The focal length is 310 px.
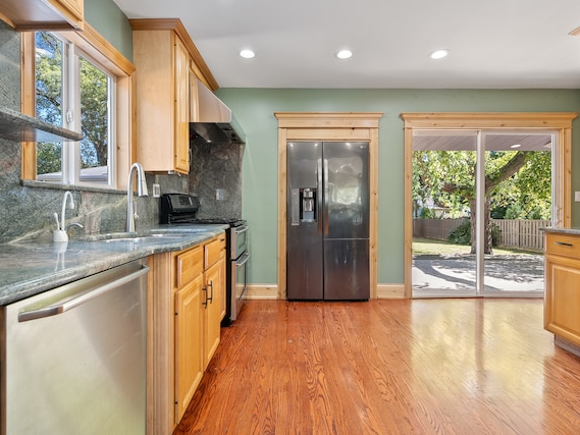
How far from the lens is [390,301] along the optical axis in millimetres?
3607

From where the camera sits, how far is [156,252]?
126 centimetres

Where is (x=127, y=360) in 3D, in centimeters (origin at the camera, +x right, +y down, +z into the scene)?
(-58, 51, 112)

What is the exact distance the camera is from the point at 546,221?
12.5ft

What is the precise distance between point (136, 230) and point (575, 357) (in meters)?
3.27

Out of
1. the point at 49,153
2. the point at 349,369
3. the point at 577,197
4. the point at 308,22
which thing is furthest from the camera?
the point at 577,197

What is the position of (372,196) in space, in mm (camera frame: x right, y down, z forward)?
(979, -254, 3686)

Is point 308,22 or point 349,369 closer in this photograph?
point 349,369

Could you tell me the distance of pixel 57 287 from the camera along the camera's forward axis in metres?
0.78

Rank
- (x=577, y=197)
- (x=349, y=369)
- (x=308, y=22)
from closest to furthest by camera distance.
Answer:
(x=349, y=369) → (x=308, y=22) → (x=577, y=197)

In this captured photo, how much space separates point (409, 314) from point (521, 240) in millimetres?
1965

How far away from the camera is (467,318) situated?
3024mm

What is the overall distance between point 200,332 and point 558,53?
389 centimetres

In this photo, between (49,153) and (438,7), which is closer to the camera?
(49,153)

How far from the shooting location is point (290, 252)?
359 centimetres

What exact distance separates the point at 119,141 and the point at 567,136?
15.7 ft

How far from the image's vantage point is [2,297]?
0.61m

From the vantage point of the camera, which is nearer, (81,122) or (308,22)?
(81,122)

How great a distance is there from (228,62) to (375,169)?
6.50 ft

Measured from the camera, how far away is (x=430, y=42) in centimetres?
270

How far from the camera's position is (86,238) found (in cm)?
167

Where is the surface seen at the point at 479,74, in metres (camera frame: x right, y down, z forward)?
(2.04, -1.53, 3.35)

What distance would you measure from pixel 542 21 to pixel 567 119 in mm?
1861
